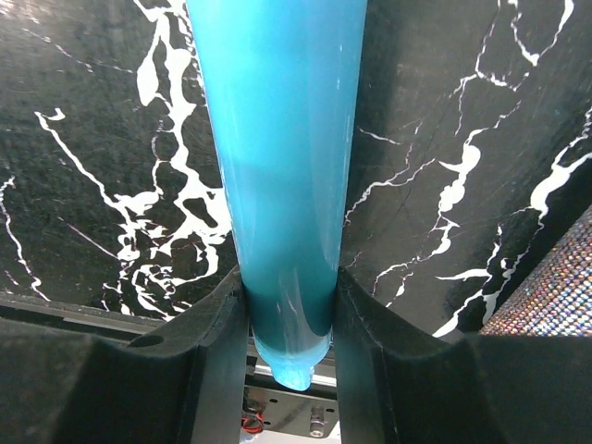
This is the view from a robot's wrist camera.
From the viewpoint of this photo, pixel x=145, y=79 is 4.7 in away.
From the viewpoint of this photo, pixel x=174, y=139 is 5.3 in away.
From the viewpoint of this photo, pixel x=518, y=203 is 5.5 in away.
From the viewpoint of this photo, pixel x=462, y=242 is 6.0 in away.
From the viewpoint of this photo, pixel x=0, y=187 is 6.1 in away.
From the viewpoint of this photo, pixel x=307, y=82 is 2.5 in away.
